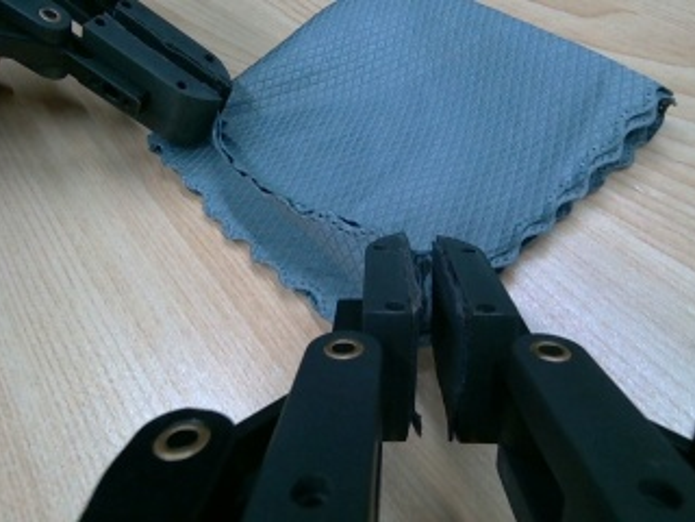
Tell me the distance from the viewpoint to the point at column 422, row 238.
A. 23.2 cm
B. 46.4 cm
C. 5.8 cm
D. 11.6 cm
D
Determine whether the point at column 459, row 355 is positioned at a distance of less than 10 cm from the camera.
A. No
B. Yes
B
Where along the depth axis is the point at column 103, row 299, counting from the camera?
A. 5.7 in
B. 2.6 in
A
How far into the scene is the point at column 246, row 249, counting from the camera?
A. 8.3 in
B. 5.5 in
B
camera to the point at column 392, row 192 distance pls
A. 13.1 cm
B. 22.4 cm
A
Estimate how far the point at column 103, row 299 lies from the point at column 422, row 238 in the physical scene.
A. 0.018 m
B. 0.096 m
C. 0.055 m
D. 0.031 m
B
